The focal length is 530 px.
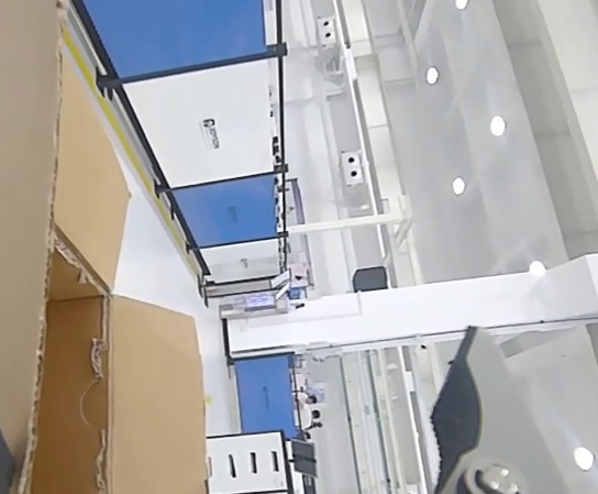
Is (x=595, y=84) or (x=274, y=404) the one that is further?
(x=274, y=404)

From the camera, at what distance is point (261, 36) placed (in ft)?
9.905

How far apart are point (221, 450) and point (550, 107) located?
4544mm

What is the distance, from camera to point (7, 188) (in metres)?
0.167

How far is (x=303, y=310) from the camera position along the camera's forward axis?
19.443 feet

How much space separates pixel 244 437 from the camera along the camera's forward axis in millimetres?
3083

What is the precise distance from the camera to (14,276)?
15.2 centimetres

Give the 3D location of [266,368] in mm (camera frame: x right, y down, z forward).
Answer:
(-368, 1440, 6211)

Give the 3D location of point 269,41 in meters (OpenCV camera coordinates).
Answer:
(-0.172, -1.155, 3.107)

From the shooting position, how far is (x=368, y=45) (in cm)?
716.1

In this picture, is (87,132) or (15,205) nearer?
(15,205)

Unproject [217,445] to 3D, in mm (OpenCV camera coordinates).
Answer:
(-480, 1200, 3060)

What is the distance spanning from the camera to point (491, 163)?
5.982 m

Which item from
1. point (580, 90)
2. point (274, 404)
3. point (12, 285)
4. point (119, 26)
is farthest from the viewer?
point (274, 404)

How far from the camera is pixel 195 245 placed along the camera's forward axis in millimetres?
5118

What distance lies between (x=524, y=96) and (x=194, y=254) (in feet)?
11.913

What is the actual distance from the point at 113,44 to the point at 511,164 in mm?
4333

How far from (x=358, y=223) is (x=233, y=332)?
201.1 centimetres

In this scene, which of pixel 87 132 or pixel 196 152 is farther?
pixel 196 152

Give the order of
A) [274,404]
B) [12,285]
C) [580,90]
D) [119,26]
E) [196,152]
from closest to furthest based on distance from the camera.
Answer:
[12,285] < [119,26] < [196,152] < [580,90] < [274,404]

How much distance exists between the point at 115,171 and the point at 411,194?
6.531 meters

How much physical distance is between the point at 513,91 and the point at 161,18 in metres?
4.159

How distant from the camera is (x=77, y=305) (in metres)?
0.519
